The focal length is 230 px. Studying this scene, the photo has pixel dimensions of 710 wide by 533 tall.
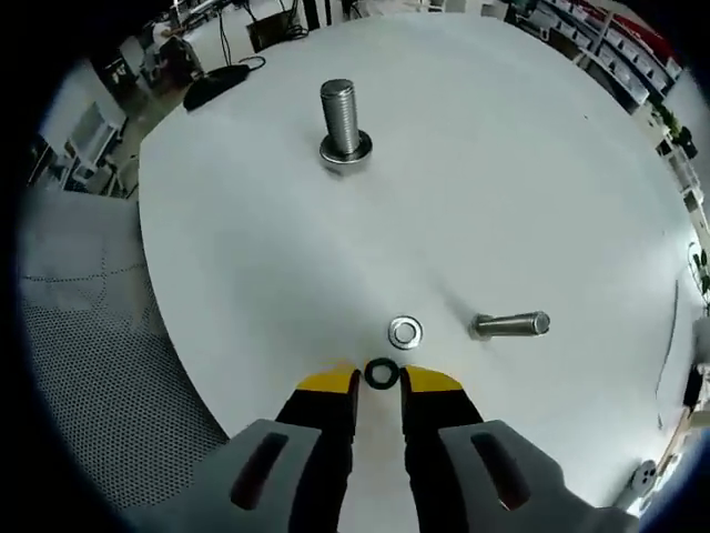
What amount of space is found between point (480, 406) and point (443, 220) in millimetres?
123

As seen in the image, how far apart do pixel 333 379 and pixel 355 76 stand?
0.286 meters

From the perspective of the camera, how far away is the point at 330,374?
93mm

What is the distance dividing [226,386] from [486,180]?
0.785 ft

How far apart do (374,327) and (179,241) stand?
6.93 inches

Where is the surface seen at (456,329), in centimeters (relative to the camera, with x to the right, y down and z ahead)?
(5.1, 3.7, 12.7)

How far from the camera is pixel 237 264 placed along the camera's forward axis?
0.142 metres

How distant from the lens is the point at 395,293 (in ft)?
0.441

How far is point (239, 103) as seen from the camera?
0.200m

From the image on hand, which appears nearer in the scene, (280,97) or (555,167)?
(555,167)

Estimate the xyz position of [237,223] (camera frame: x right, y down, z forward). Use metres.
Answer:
(-0.097, -0.031, 0.151)

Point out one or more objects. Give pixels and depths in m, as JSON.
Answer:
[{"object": "upright threaded stud", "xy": [341, 120], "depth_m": 0.116}, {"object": "dark washer", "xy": [382, 373], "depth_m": 0.122}, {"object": "loose bolt", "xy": [511, 325], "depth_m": 0.088}, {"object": "table", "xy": [533, 167], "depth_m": 0.160}]

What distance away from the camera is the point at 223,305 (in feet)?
0.443

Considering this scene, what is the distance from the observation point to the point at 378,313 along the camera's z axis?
0.132m

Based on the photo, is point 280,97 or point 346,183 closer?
point 346,183

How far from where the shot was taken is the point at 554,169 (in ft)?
0.527

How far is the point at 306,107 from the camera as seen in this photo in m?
0.185

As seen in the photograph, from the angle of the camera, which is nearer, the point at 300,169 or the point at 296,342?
the point at 296,342
